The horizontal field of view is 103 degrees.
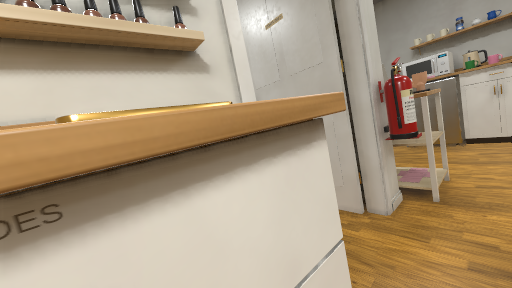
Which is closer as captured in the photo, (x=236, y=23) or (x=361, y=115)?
(x=236, y=23)

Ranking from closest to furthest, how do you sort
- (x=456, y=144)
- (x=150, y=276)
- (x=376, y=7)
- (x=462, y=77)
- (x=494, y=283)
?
(x=150, y=276) → (x=494, y=283) → (x=462, y=77) → (x=456, y=144) → (x=376, y=7)

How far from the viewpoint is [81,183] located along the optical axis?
0.130 m

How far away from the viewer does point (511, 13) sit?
2.282 metres

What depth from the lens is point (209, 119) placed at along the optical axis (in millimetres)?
154

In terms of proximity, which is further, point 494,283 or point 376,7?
point 376,7

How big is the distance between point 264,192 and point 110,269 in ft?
0.469

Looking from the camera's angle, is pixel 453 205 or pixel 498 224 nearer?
pixel 498 224

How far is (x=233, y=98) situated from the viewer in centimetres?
63.8

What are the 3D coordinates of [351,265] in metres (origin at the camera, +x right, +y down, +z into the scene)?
(0.473, 0.602, 1.011)

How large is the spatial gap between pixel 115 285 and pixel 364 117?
4.832 ft

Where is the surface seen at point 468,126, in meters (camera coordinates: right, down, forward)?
(2.574, -0.212, 2.474)

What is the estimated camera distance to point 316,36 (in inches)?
55.24

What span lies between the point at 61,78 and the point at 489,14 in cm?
402.4

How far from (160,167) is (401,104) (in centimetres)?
144.8

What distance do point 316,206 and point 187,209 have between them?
185mm

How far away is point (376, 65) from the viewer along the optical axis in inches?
54.61

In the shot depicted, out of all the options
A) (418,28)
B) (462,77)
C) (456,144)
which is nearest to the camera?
(462,77)

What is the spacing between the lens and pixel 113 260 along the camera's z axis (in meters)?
0.139

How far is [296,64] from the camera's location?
1.572 meters

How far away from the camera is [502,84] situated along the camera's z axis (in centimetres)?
221.1

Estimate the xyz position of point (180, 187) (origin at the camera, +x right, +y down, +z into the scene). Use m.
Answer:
(-0.063, 0.036, 0.169)

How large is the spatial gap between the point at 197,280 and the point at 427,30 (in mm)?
4152
